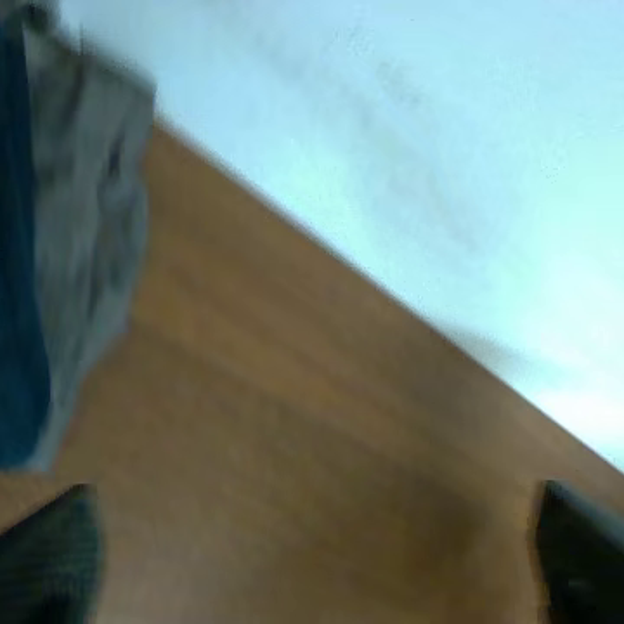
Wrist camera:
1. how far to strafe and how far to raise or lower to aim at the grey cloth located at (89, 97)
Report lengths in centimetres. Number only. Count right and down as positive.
-14.2, -4.0
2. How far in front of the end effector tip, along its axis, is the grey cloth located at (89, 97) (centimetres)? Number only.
29.6
